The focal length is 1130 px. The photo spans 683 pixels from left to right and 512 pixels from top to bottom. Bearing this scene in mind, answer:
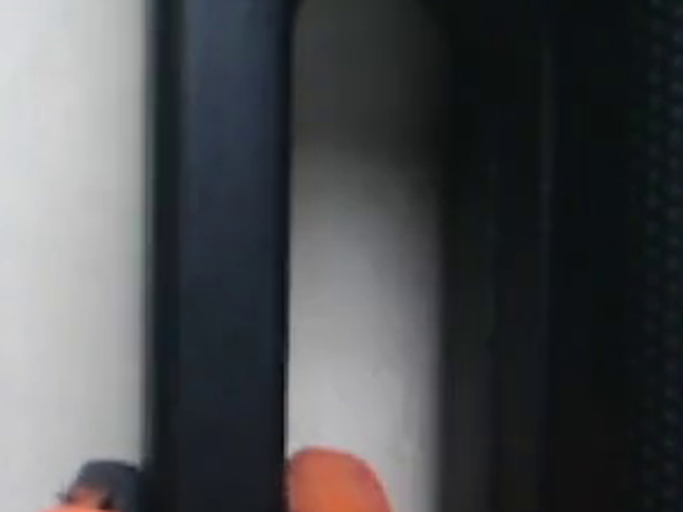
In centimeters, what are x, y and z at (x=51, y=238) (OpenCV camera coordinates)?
(-3.4, -0.2, 13.2)

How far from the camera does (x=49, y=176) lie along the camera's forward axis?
131 millimetres

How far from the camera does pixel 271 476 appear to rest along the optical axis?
10.9cm

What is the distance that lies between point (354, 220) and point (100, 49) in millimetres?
36

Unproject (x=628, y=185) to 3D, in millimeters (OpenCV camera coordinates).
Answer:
(27, -7, 112)

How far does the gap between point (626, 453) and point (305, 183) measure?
0.046m

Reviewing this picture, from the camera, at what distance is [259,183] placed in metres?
0.111

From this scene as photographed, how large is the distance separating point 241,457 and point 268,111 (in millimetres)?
34

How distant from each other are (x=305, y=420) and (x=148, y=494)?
3.1cm

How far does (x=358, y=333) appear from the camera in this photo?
0.136 m

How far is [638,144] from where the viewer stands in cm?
11.2

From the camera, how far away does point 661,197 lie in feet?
0.365

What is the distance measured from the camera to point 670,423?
4.42 inches

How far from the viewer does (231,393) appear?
0.357 feet

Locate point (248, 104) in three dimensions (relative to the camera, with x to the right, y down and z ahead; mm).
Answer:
(-9, -15, 111)

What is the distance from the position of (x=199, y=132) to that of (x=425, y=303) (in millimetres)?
41

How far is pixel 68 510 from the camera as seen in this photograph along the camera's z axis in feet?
0.328
